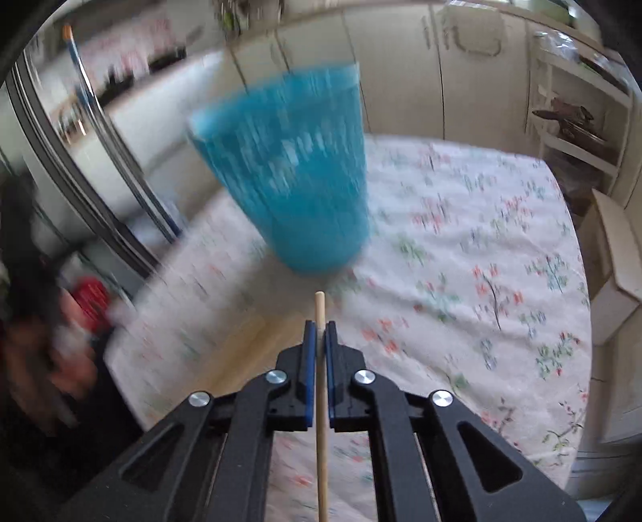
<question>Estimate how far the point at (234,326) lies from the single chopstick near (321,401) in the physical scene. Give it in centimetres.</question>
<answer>13.4 centimeters</answer>
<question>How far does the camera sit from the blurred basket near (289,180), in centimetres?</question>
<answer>14.2 centimeters</answer>
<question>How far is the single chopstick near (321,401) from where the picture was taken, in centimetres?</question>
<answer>11.4 centimeters</answer>
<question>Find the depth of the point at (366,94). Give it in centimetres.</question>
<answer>90.1 centimeters</answer>
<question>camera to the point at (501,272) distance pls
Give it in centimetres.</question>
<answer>17.6 centimeters</answer>
